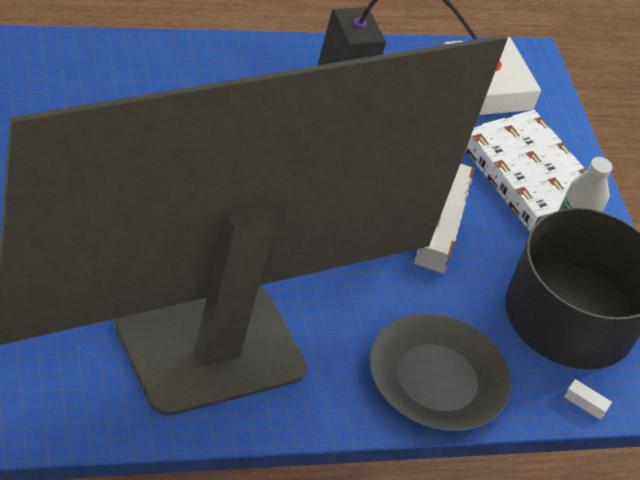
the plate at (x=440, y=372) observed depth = 2.09 m
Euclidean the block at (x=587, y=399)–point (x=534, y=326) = 0.12 m
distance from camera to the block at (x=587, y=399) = 2.09 m
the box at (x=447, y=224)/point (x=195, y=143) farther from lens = the box at (x=447, y=224)
